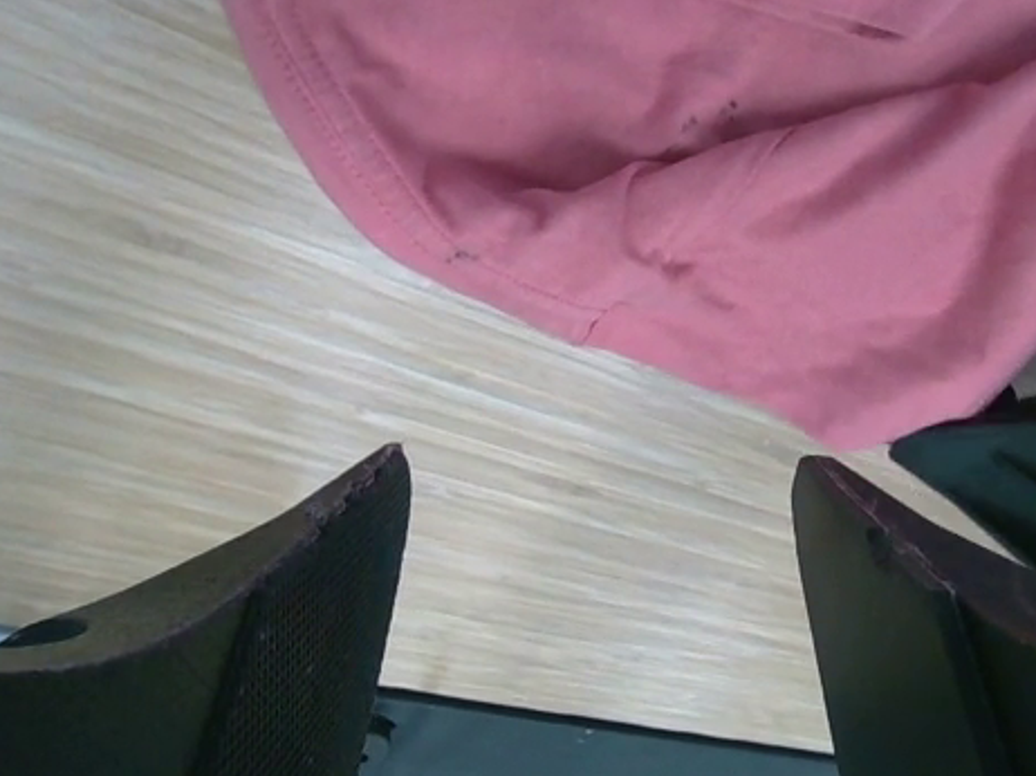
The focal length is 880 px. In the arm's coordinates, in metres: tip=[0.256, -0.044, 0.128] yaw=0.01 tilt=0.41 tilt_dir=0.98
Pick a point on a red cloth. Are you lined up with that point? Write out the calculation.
Red cloth: pixel (797, 108)
Going straight down, the gripper lands at: (522, 244)
Gap right in the picture ≈ 0.082 m
Gap up in the picture ≈ 0.025 m
Picture right, in the arm's axes = (cos(yaw), sin(yaw)) = (cos(0.01), sin(0.01)) = (1.000, 0.010)
Picture up, in the arm's axes = (-sin(yaw), cos(yaw)) = (-0.010, 1.000)
Move = gap right × picture right + gap up × picture up = 0.082 × (1.000, 0.010) + 0.025 × (-0.010, 1.000) = (0.082, 0.026) m
Goal = tip + move = (0.256, -0.044) + (0.082, 0.026) = (0.338, -0.018) m
Length of the move = √(0.082² + 0.026²) = 0.086 m
Lined up (within 0.02 m)? 0.086 ≥ 0.02, so no
